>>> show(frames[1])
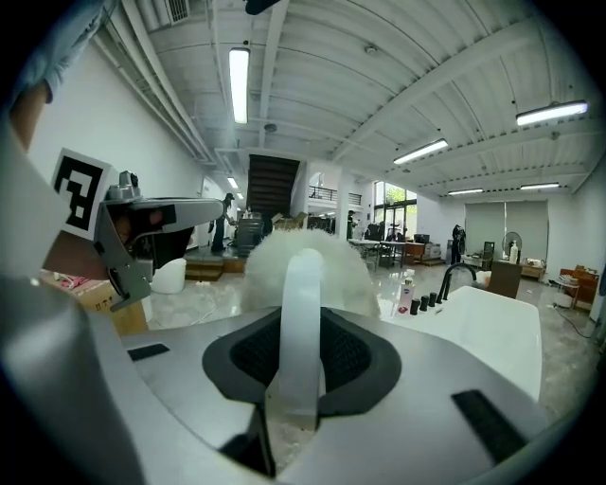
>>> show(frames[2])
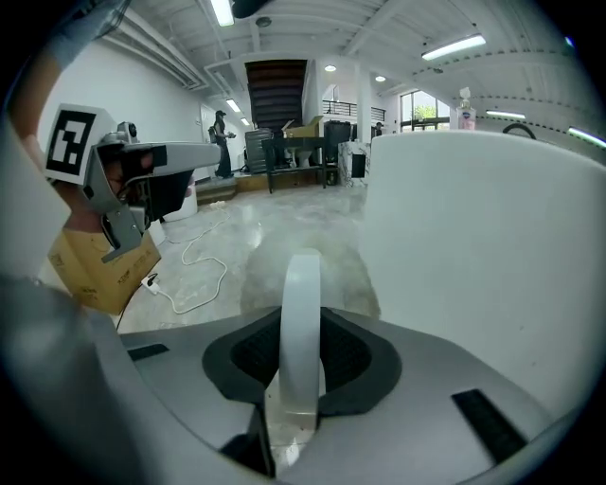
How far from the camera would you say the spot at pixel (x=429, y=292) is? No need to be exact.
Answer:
0.2 m
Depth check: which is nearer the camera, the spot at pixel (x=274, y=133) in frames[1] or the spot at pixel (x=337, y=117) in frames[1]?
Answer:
the spot at pixel (x=337, y=117) in frames[1]
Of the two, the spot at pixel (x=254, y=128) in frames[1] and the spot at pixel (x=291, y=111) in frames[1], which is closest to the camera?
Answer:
the spot at pixel (x=291, y=111) in frames[1]
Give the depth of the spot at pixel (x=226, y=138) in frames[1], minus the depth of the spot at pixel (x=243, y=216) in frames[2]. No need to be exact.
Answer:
1.1 m
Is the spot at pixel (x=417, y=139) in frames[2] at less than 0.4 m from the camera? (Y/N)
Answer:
Y
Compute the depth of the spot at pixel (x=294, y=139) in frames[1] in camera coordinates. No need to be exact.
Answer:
2.8 m
